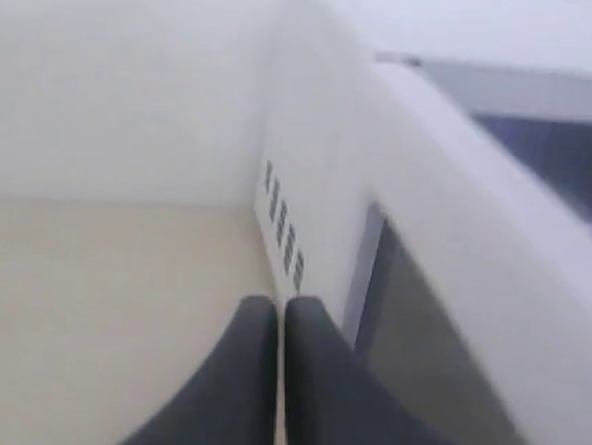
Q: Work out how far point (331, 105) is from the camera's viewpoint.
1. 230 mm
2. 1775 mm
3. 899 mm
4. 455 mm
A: 4
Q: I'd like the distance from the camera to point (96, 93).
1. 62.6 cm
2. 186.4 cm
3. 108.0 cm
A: 1
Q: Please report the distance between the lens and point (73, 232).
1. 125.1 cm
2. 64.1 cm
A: 2
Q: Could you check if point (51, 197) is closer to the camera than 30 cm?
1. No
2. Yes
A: 1
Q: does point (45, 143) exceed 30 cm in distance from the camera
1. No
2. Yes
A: 2
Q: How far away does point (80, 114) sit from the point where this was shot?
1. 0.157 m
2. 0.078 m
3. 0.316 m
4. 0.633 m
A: 4
